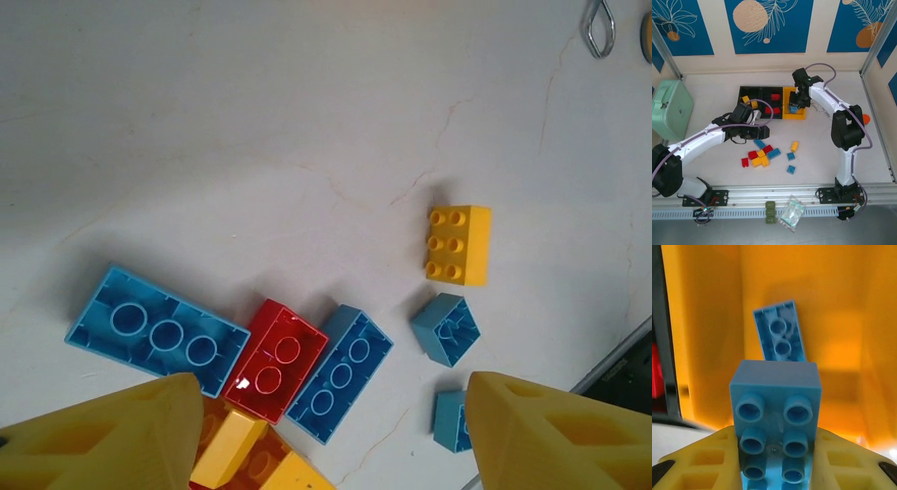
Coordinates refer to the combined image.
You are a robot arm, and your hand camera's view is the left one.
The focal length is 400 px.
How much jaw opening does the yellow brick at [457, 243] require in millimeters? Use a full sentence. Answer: The yellow brick at [457, 243] measures 38 millimetres across.
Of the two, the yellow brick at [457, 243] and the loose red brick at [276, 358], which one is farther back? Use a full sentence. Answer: Between the yellow brick at [457, 243] and the loose red brick at [276, 358], the more distant from the lens is the yellow brick.
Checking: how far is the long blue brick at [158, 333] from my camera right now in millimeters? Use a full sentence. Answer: The camera is separated from the long blue brick at [158, 333] by 162 millimetres.
